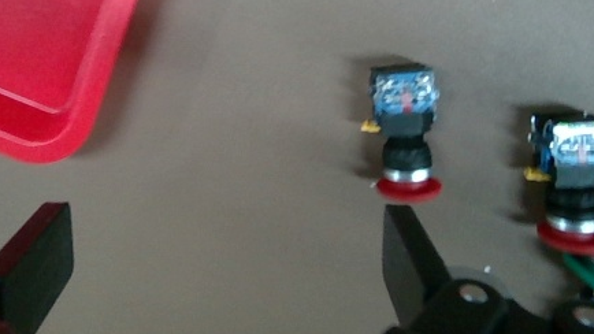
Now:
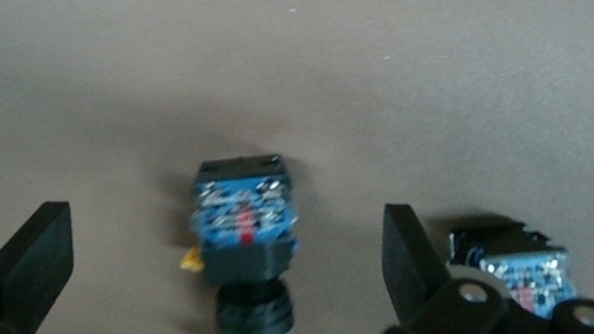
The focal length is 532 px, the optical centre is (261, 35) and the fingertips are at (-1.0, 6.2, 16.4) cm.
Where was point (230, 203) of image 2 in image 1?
[397, 88]
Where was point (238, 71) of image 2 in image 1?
[396, 9]
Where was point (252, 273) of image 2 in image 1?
[409, 130]
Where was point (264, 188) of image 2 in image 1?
[419, 79]
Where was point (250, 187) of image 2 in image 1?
[410, 78]
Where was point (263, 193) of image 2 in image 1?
[418, 83]
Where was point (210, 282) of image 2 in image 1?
[381, 136]
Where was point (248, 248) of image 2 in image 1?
[408, 115]
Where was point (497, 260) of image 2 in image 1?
[563, 129]
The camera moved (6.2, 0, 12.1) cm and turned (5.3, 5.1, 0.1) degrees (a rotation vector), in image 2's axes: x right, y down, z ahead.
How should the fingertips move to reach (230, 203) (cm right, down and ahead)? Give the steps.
Match in image 1: (397, 88)
Lens distortion: small
With the camera's turn undone = (397, 88) rotated by (-5.3, -5.1, -0.1) degrees = (349, 137)
Shift in x = 349 - 230 = 119 px
Pixels from centre = 349 - 261 = 88 px
Depth = (focal length * move right - pixels from centre * move ahead) / shift = (532 * 6.2 - 88 * 12.1) / 119 = (3298.4 - 1064.8) / 119 = 2233.6 / 119 = 18.8 cm
Right of the camera = (x - centre x) * depth / focal length = (230 - 261) * 18.8 / 532 = -1.1 cm
Down from the camera = (y - centre y) * depth / focal length = (203 - 35) * 18.8 / 532 = 5.9 cm
Offset = (right, down, depth) - fingertips = (-1.1, 5.9, 18.8) - (-1.0, 6.2, 16.4) = (-0.1, -0.3, 2.4) cm
Between the fingers? no
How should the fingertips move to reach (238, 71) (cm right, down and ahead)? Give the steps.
Match in image 1: (396, 9)
Lens distortion: small
With the camera's turn undone = (396, 9) rotated by (-5.3, -5.1, -0.1) degrees = (347, 58)
Shift in x = 347 - 238 = 109 px
Pixels from centre = 347 - 261 = 86 px
Depth = (focal length * move right - pixels from centre * move ahead) / shift = (532 * 6.2 - 86 * 12.1) / 109 = (3298.4 - 1040.6) / 109 = 2257.8 / 109 = 20.7 cm
Right of the camera = (x - centre x) * depth / focal length = (238 - 261) * 20.7 / 532 = -0.9 cm
Down from the camera = (y - centre y) * depth / focal length = (71 - 35) * 20.7 / 532 = 1.4 cm
Offset = (right, down, depth) - fingertips = (-0.9, 1.4, 20.7) - (-1.0, 6.2, 16.4) = (0.1, -4.8, 4.3) cm
Between the fingers? no
